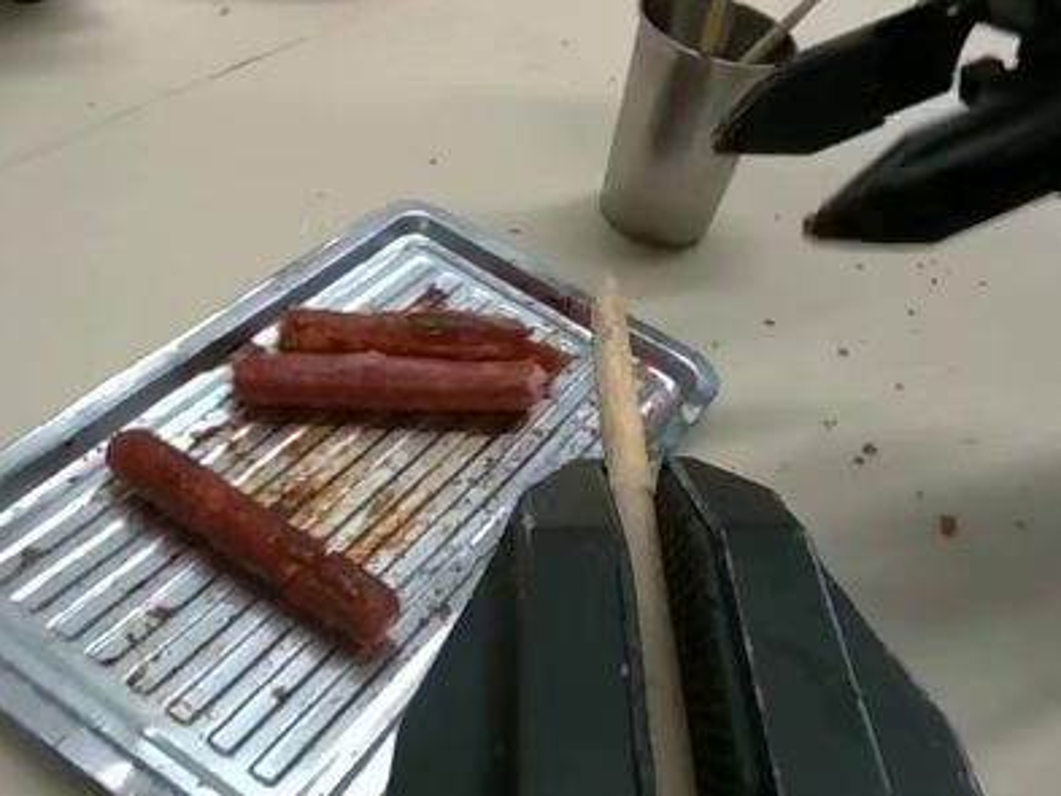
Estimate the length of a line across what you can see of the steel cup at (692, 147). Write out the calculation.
True size ≈ 9.6 cm
Edge pixels: (671, 250), (722, 1)
Size in pixels = √((722 − 671)² + (250 − 1)²) = 254 px
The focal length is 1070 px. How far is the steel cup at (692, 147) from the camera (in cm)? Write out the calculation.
Depth = focal length × true size ÷ size in pixels = 1070 × 9.6 ÷ 254 = 40.4 cm
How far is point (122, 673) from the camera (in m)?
0.246
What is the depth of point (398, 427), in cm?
32.6
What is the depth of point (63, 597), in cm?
25.7
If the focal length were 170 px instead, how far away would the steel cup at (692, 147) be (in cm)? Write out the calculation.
Depth = focal length × true size ÷ size in pixels = 170 × 9.6 ÷ 254 = 6.4 cm
